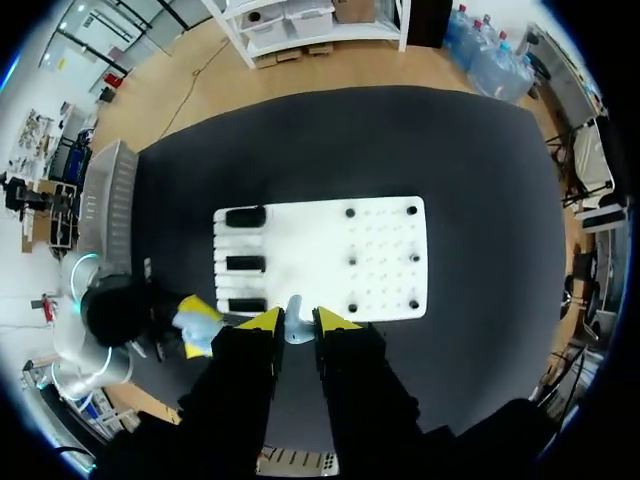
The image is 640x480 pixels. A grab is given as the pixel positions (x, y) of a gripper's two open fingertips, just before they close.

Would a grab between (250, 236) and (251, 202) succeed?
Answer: Yes

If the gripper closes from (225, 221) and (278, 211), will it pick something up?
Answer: Yes

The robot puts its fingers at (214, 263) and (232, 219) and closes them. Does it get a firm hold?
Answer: No

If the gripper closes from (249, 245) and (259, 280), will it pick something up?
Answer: Yes

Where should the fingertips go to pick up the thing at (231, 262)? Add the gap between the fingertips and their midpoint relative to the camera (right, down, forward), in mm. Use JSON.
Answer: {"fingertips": [[249, 247], [249, 277]], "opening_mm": 41, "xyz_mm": [-78, 40, 277]}

